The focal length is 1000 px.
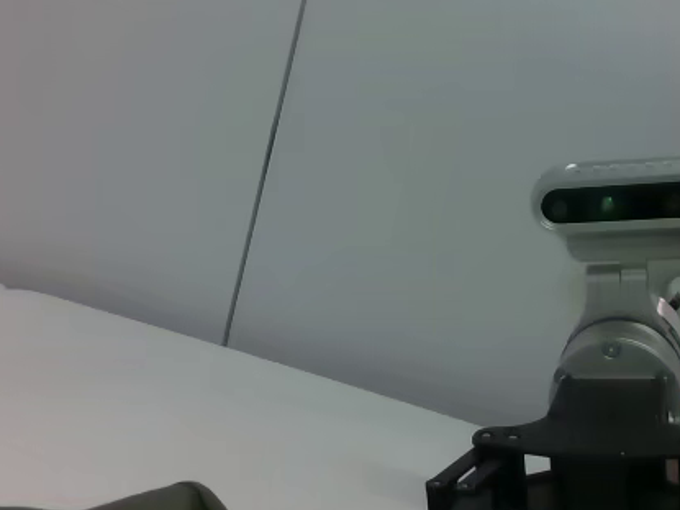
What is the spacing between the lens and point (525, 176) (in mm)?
852

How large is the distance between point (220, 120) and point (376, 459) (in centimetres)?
37.2

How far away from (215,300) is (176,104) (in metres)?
0.185

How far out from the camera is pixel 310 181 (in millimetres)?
893

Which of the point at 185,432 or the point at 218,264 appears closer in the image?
the point at 185,432

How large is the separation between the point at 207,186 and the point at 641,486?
580 millimetres

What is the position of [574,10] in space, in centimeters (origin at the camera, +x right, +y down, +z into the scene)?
(19.6, -20.5, 83.1)

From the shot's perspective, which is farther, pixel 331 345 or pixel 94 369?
pixel 331 345

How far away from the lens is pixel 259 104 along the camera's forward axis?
0.897 metres

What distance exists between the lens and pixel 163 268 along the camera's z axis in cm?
93.0

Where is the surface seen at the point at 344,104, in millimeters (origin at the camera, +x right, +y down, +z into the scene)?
(4, -134, 880)

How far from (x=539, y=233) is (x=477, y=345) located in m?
0.111

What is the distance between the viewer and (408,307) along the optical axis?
88.2 cm

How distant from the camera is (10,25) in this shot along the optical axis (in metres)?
0.944

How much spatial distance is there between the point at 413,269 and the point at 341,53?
0.664 feet

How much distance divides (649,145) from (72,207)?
20.65 inches

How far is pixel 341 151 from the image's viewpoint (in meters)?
0.885

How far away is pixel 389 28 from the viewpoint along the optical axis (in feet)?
2.844

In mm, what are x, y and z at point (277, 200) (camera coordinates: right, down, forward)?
(-56, -49, 901)

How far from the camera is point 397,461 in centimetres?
68.2
